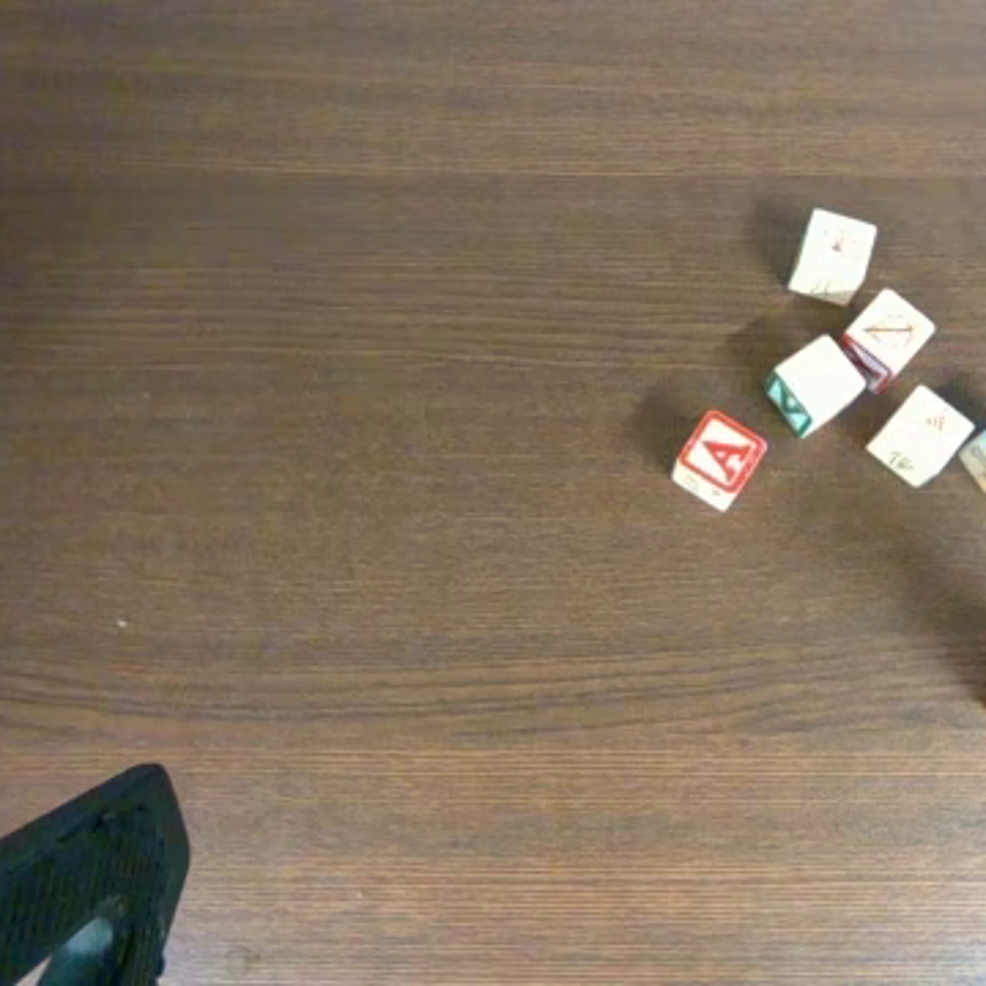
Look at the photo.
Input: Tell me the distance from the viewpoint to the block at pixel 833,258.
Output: 409 millimeters
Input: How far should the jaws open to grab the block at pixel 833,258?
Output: 31 millimeters
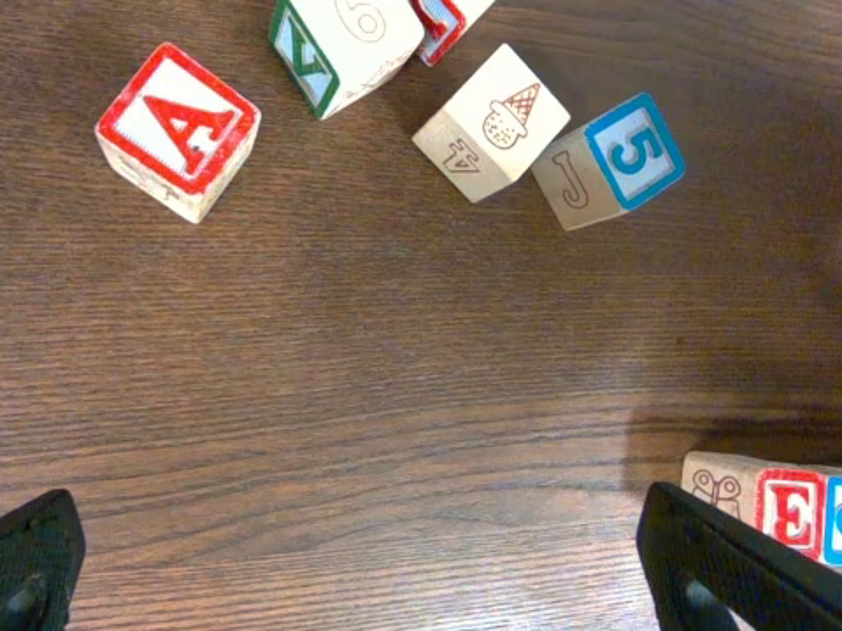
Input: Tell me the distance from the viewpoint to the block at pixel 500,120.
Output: 165 millimeters
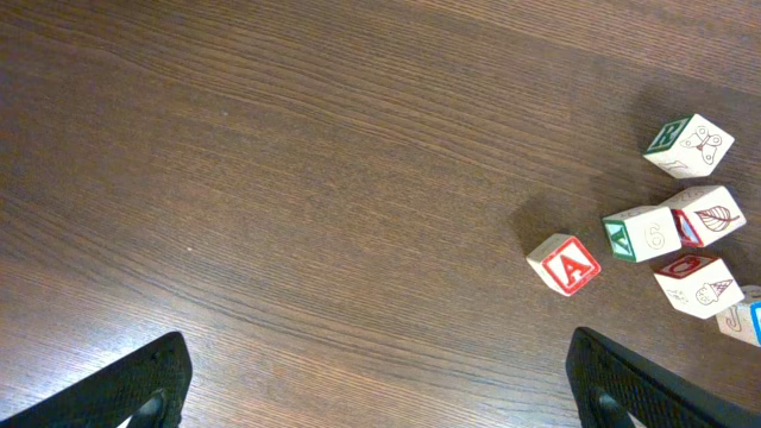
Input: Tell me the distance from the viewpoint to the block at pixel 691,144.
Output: 249 millimeters
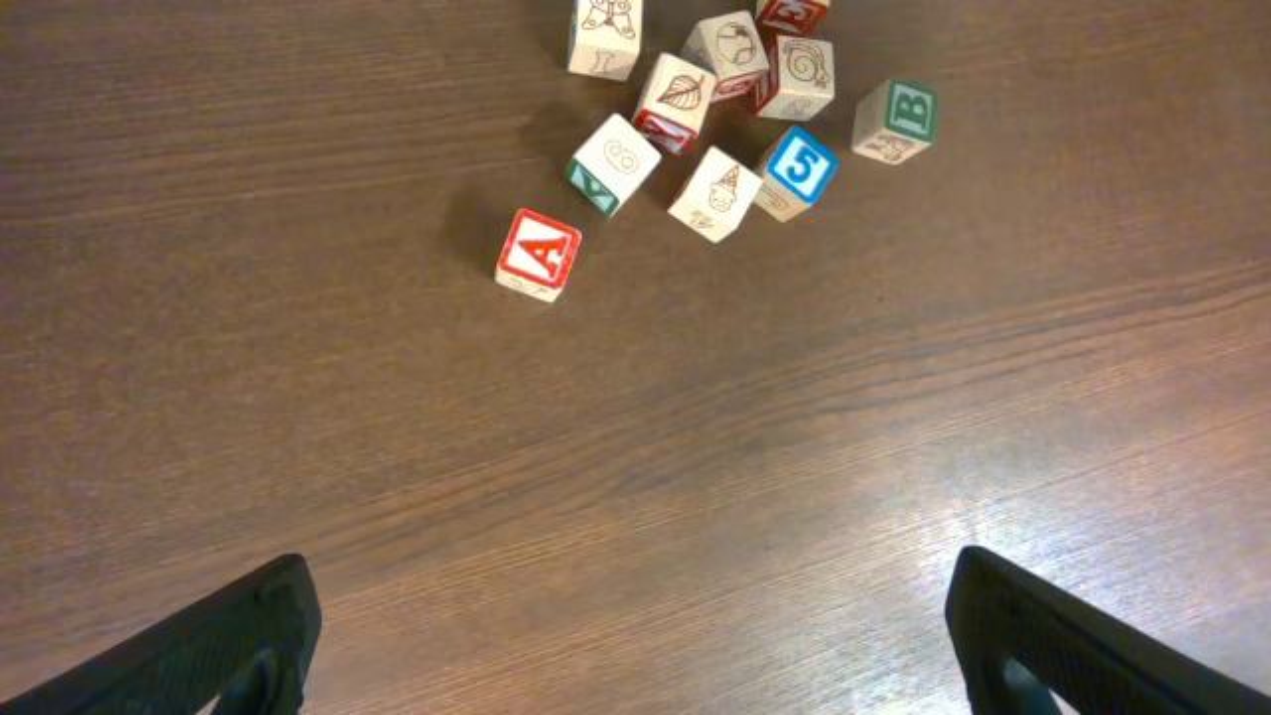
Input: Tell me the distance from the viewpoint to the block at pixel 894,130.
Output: 329 millimeters
